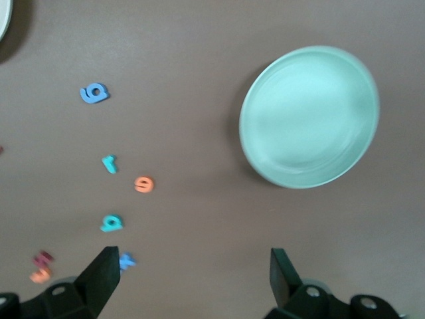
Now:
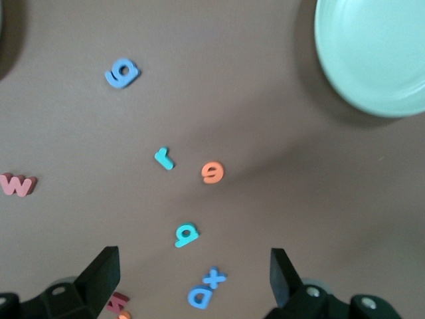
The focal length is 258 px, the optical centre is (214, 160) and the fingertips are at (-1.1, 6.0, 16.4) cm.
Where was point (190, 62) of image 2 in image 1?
[149, 101]
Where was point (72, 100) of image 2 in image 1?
[48, 99]
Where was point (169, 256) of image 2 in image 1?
[93, 236]
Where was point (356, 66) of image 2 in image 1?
[267, 139]
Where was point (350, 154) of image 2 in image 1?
[250, 199]
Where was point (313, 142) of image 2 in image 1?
[225, 183]
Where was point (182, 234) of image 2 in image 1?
[109, 223]
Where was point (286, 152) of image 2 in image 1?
[204, 185]
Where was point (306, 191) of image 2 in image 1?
[213, 216]
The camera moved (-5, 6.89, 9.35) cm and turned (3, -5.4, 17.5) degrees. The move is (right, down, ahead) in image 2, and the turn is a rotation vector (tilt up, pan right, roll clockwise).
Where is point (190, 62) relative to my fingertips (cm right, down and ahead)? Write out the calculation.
In image 1: (149, 101)
Lens distortion: small
Without the rotation = (149, 101) rotated by (-3, 5.4, -17.5) degrees = (162, 134)
Parallax in y = 134 − 62 = 72 px
Pixels from centre = 134 − 160 = -26 px
Depth = (focal length × move down − pixels from centre × move ahead) ÷ parallax = (258 × 6.89 − (-26) × 9.35) ÷ 72 = (1777.62 − (-243.1)) ÷ 72 = 2020.72 ÷ 72 = 28.1 cm
Right of the camera = (x − centre x) × depth ÷ focal length = (190 − 214) × 28.1 ÷ 258 = -2.6 cm
Down from the camera = (y − centre y) × depth ÷ focal length = (62 − 160) × 28.1 ÷ 258 = -10.7 cm
Offset = (right, down, depth) − fingertips = (-2.6, -10.7, 28.1) − (-1.1, 6.0, 16.4) = (-1.5, -16.7, 11.7) cm
Between the fingers? no
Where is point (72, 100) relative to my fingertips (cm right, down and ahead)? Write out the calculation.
In image 1: (48, 99)
Lens distortion: small
Without the rotation = (48, 99) rotated by (-3, 5.4, -17.5) degrees = (73, 162)
Parallax in y = 162 − 100 = 62 px
Pixels from centre = 162 − 160 = 2 px
Depth = (focal length × move down − pixels from centre × move ahead) ÷ parallax = (258 × 6.89 − 2 × 9.35) ÷ 62 = (1777.62 − 18.7) ÷ 62 = 1758.92 ÷ 62 = 28.4 cm
Right of the camera ≈ -15.8 cm
Down from the camera ≈ -6.7 cm
Offset = (right, down, depth) − fingertips = (-15.8, -6.7, 28.4) − (-1.1, 6.0, 16.4) = (-14.7, -12.7, 12.0) cm
Between the fingers? no
